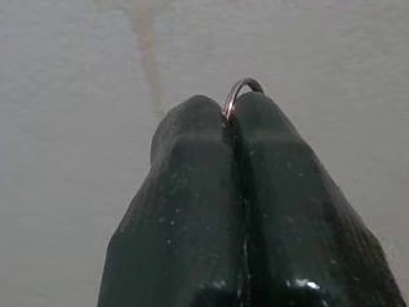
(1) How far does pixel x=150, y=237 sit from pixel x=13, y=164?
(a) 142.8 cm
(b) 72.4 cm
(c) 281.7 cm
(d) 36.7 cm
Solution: d
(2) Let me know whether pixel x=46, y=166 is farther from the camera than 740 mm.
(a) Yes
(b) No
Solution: b
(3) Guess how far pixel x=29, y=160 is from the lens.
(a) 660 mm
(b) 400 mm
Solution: b
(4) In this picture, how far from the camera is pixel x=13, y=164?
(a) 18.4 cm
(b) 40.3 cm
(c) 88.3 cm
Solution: b
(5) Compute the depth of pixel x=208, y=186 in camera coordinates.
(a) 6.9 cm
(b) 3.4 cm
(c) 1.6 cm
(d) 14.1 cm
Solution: a
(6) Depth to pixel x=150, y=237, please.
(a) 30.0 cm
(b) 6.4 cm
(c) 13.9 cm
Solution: b
